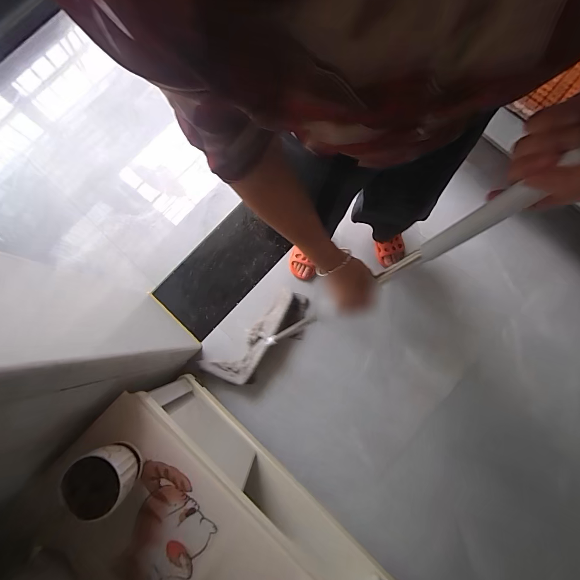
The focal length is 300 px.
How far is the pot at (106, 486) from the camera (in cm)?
60.9
